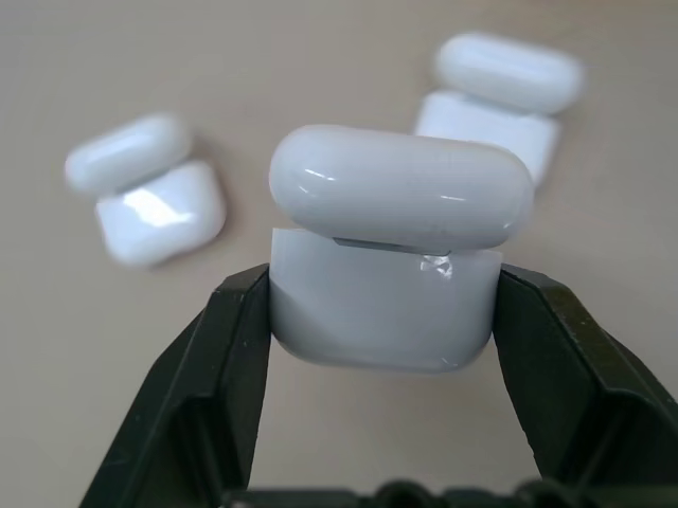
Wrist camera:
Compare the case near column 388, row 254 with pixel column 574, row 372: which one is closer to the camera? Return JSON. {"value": "pixel column 574, row 372"}
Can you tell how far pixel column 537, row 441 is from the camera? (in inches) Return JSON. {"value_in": 2.9}
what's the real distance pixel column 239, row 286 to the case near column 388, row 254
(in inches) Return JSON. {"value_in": 1.2}
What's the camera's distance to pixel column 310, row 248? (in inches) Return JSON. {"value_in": 3.4}
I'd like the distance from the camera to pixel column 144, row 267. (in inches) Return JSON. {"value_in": 6.5}
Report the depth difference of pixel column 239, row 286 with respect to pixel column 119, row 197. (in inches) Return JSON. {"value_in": -2.9}
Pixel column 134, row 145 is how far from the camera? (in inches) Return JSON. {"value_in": 5.8}
